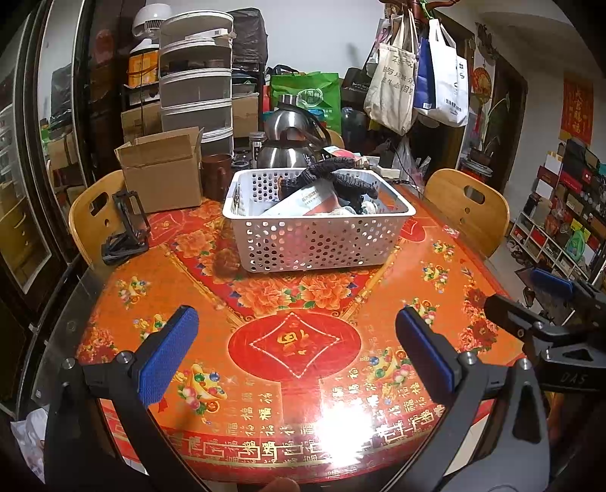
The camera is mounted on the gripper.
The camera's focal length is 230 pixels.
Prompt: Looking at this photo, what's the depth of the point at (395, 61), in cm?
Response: About 69.3 cm

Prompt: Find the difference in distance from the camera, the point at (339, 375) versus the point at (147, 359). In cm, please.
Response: About 18.9 cm

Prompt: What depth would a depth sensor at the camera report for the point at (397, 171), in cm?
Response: About 82.1 cm

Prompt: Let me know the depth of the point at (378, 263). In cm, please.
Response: About 41.1 cm

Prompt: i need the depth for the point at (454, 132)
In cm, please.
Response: About 168.2 cm

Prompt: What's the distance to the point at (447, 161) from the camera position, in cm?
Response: About 186.4 cm

